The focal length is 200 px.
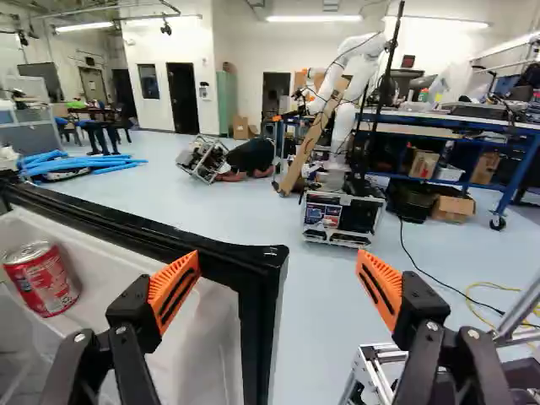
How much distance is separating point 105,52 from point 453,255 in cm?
1006.0

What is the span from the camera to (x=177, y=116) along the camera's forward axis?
648.3cm

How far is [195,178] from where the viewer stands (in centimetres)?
284.7

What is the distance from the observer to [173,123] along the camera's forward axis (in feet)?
21.584

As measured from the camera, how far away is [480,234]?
1922 mm

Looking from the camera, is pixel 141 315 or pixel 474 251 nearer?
pixel 141 315

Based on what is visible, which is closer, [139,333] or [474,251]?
[139,333]

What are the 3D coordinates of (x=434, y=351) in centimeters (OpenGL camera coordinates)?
(7.4, -6.6, -9.3)

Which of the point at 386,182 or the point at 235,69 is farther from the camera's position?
the point at 235,69

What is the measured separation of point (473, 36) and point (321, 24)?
3.921 metres

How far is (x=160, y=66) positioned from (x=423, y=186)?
24.583 ft

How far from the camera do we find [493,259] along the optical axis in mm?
1577

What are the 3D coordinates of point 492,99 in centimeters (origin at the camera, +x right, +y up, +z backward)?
(218.0, 113.7, -196.3)

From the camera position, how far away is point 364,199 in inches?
53.62

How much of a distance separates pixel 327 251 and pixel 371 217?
0.404 meters

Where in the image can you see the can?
(41, 281)

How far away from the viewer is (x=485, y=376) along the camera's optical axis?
0.081 m

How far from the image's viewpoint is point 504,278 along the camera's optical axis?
1.387 meters
